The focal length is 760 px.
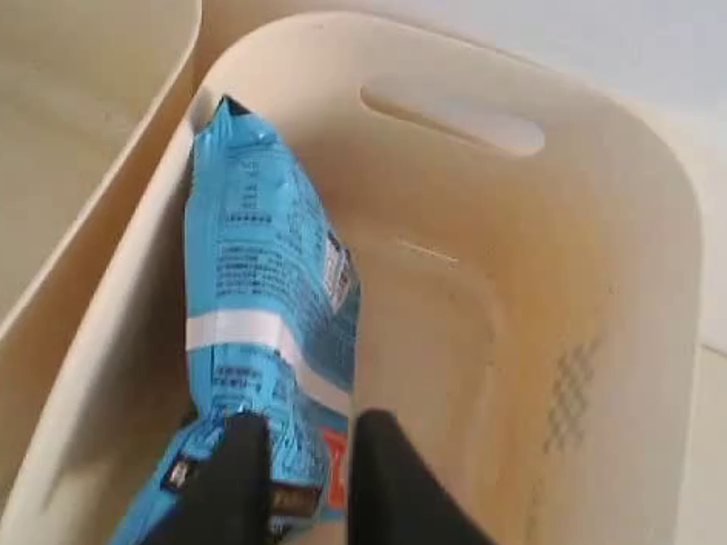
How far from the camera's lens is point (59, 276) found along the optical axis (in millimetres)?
225

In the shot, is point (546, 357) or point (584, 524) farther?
point (546, 357)

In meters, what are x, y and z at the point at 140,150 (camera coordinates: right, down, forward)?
(-0.071, -0.039, 0.239)

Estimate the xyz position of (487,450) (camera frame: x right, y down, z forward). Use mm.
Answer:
(57, 83, 360)

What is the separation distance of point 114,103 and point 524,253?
0.712 ft

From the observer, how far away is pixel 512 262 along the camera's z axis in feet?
1.17

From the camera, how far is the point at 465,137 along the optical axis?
1.035 ft

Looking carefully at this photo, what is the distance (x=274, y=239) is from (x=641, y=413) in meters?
0.13

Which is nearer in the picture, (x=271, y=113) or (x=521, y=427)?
(x=271, y=113)

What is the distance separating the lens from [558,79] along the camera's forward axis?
26.9cm

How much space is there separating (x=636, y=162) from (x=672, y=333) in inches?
2.51

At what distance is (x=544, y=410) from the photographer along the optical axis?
319 mm

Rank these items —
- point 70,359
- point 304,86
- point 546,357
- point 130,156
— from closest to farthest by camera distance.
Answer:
point 70,359, point 130,156, point 304,86, point 546,357

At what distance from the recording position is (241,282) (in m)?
0.24

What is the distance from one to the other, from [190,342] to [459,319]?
184 millimetres

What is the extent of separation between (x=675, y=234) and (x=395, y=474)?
20.0 centimetres

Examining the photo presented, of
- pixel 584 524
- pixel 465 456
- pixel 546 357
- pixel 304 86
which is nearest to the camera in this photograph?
pixel 584 524

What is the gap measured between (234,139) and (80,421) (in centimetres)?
10.0

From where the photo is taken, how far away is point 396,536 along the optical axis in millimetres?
81

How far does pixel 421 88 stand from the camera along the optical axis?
0.30 metres

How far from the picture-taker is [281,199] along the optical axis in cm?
25.1

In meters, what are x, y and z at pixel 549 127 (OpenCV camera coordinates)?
(0.070, -0.055, 0.293)

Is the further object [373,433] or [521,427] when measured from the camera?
[521,427]
